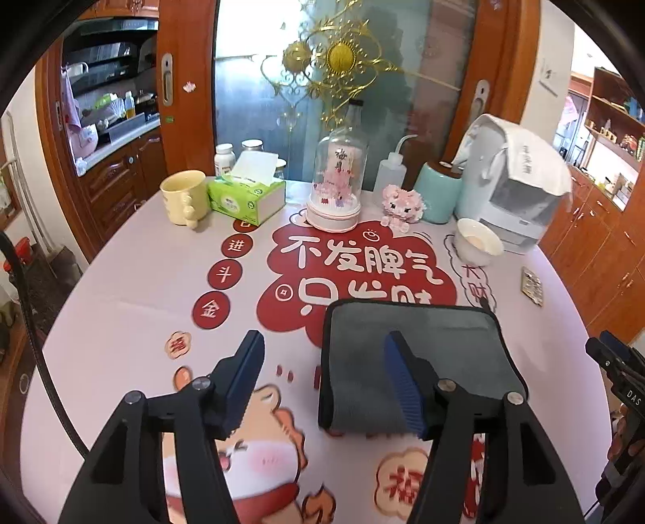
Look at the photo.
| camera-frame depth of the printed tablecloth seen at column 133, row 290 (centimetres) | 32 |
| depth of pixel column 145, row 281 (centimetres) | 33 |
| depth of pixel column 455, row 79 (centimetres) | 40 |
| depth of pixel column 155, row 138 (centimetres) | 121 |
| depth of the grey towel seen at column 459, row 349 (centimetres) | 30 |
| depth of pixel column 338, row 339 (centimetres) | 30 |
